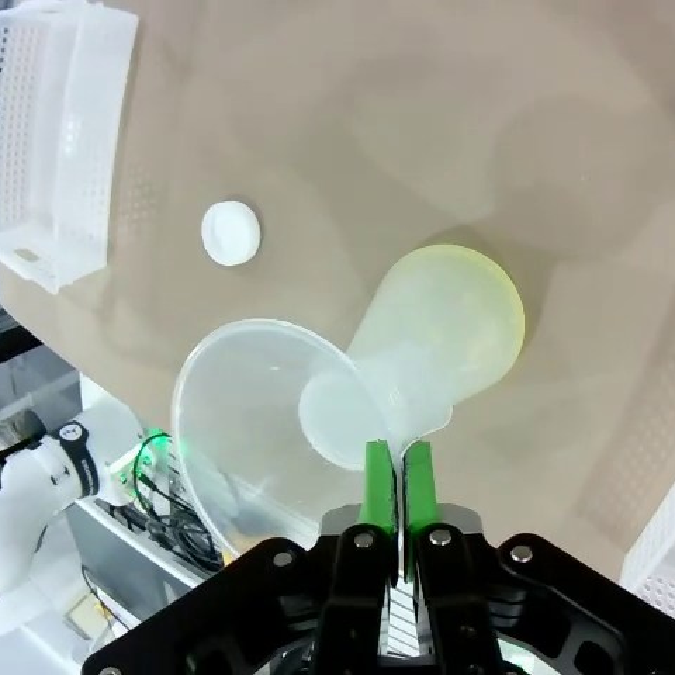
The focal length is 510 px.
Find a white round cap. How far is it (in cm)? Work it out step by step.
Position in the image: (231, 231)
Opposite edges: (230, 201), (230, 265)
Size in pixels = 265 − 201 = 64 px
Physical size ≈ 5.4 cm
Depth = focal length × physical size / size in pixels = 510 × 5.4 / 64 = 43.0 cm
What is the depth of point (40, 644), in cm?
95.8
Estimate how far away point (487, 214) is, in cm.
32.1
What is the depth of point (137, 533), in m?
0.859
